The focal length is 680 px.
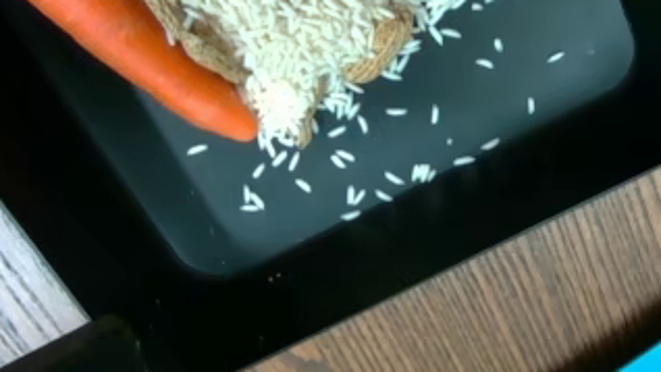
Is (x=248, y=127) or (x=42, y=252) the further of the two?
(x=248, y=127)

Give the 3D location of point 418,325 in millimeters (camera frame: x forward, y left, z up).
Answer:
(248, -33, -50)

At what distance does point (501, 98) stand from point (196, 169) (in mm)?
98

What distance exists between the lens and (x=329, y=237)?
230mm

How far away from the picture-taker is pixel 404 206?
0.224 meters

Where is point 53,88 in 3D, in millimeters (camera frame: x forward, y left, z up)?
(212, 78, 29)

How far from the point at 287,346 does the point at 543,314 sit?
101mm

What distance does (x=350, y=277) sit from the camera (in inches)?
8.39

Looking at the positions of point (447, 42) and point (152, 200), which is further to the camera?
point (152, 200)

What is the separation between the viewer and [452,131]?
21.6 centimetres

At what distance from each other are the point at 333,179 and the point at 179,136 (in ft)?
0.159

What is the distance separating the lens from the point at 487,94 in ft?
0.693

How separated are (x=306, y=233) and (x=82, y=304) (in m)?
0.069

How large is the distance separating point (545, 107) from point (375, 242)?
0.232ft

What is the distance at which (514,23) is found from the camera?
0.202 metres

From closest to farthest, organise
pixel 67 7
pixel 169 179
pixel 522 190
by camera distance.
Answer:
pixel 67 7 → pixel 522 190 → pixel 169 179

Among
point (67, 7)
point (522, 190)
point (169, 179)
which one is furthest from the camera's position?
point (169, 179)

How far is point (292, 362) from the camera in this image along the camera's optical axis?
0.254m

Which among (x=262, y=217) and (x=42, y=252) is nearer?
(x=42, y=252)

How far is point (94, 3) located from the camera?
0.599ft

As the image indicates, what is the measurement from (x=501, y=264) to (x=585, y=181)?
5.8 cm

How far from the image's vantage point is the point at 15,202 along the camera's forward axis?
0.609 feet

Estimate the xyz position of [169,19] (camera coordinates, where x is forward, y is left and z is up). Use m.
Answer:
(0.187, 0.042, 0.044)
